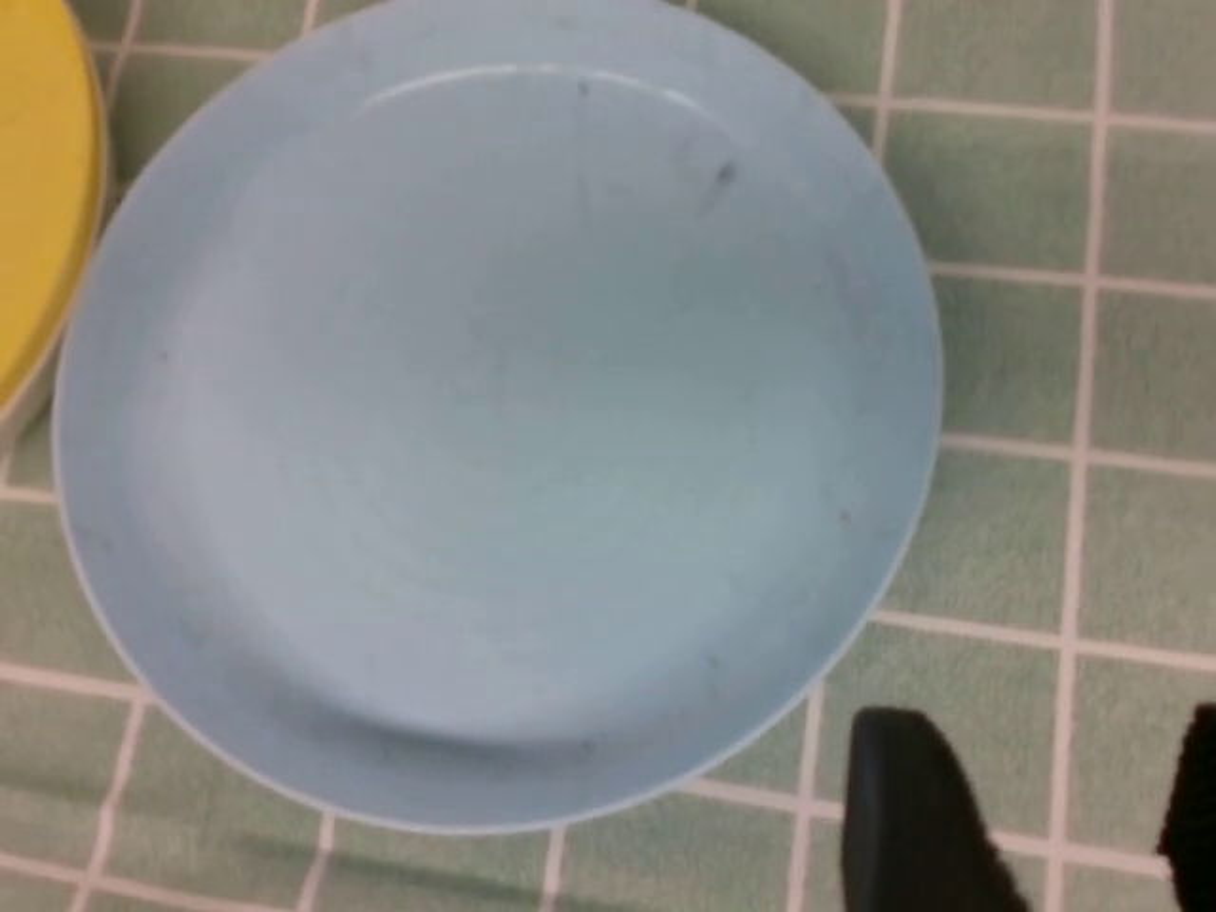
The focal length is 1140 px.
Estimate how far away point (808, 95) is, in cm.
25.1
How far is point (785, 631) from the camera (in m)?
0.233
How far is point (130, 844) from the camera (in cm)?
24.5
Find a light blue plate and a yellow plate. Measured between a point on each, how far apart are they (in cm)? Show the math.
Light blue plate: pixel (500, 379), depth: about 26.1 cm
Yellow plate: pixel (52, 113), depth: about 27.8 cm
Difference in the image plane: about 12.6 cm
Depth difference = 27.8 - 26.1 = 1.7 cm
Distance = sqrt(difference in the image plane^2 + depth difference^2) = sqrt(12.6^2 + 1.7^2) = 12.7 cm
